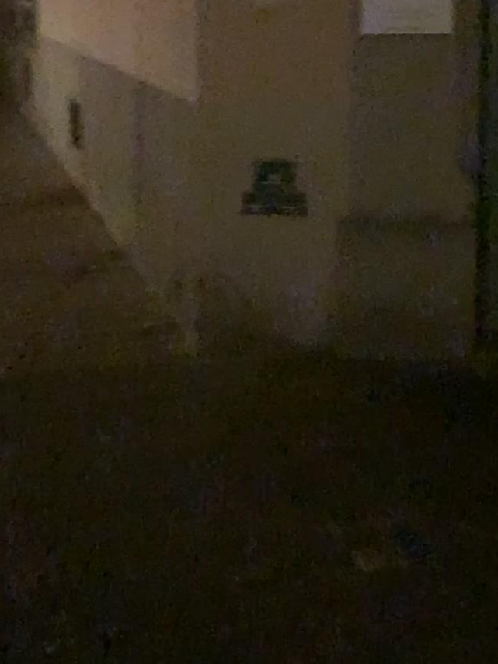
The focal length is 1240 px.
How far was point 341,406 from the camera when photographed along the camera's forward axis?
3.98 meters

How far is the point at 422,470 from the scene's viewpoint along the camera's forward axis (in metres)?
3.52

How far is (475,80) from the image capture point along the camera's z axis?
13.6 feet

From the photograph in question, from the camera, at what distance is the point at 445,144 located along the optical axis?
4.20 meters

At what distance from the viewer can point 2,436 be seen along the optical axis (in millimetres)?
3826

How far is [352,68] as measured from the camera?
425 centimetres

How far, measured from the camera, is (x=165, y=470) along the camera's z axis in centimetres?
356

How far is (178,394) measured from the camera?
4127 mm

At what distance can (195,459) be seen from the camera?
364 centimetres
